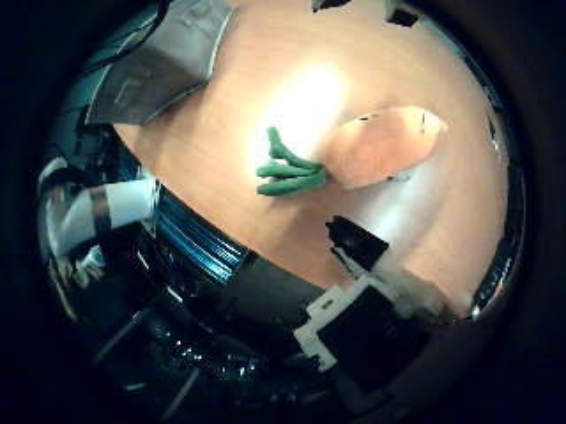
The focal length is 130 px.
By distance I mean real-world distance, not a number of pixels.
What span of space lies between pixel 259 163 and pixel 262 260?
115.7cm

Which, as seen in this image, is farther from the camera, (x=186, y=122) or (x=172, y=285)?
(x=172, y=285)

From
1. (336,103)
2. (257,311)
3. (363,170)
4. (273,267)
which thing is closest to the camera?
(363,170)

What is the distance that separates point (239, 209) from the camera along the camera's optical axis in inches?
6.99

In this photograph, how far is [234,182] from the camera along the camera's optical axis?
0.559 ft

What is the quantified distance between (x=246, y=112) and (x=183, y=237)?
0.298 m

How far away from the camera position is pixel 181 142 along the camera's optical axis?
170 millimetres

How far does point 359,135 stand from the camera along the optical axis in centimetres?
8.5

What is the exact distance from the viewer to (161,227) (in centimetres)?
26.9

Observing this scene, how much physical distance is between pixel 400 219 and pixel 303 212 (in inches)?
5.54

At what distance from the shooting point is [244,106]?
0.475 feet

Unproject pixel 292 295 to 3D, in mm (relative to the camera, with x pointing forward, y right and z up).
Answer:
(1214, 114, -922)

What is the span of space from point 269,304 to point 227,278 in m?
1.388

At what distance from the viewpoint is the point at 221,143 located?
0.528ft

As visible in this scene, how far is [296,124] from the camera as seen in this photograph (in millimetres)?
142

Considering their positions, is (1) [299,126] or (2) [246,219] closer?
(1) [299,126]

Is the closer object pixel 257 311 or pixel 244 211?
pixel 244 211

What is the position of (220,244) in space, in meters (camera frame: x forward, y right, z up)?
(0.251, -0.127, -0.076)

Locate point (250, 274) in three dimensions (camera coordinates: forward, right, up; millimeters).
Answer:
(1227, -319, -679)

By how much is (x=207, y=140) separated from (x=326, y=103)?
0.552 feet

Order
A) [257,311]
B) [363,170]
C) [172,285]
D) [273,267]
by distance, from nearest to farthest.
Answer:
[363,170] < [172,285] < [273,267] < [257,311]

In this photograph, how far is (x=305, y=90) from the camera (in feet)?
0.424
